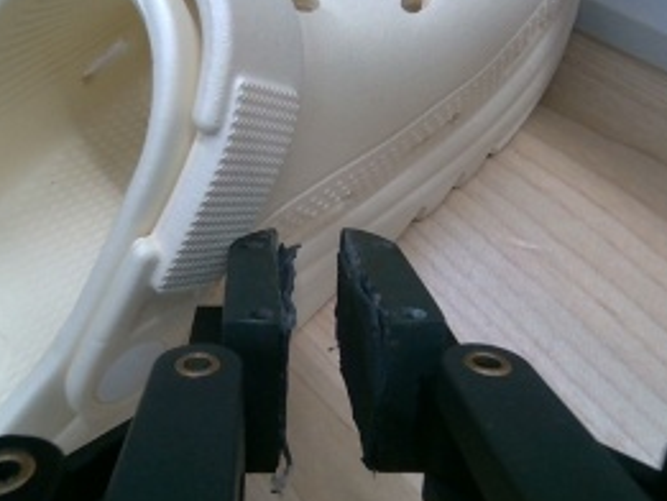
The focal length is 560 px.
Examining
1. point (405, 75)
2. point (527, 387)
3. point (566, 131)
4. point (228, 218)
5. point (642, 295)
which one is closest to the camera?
point (527, 387)

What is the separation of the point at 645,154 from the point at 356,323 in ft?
0.403

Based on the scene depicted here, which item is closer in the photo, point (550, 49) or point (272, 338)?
point (272, 338)

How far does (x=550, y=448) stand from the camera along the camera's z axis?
5.8 cm

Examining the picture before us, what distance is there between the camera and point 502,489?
0.055 metres

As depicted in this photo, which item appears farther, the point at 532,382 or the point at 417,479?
the point at 417,479

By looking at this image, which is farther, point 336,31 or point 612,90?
point 612,90

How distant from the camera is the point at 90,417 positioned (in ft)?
0.310

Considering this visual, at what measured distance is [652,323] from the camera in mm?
150

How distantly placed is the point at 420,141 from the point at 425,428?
0.232 ft

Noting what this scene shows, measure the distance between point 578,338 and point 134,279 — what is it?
116mm

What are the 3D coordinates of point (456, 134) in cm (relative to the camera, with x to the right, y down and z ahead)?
(3.0, -2.9, 14.2)

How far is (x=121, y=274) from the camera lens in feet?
0.277

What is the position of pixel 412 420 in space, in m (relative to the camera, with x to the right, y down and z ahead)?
(0.011, 0.023, 0.078)

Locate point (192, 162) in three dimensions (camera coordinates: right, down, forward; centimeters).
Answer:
(-2.1, -1.3, 8.2)

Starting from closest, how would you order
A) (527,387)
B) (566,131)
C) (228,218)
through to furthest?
(527,387)
(228,218)
(566,131)

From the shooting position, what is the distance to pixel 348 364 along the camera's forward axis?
0.313 feet

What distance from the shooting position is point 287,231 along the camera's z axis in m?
0.109

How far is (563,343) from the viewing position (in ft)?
0.492

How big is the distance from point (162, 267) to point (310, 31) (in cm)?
4.9

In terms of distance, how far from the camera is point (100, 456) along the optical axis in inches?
2.43

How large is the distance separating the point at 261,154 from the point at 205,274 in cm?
2.2

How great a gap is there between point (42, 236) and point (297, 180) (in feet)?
0.291
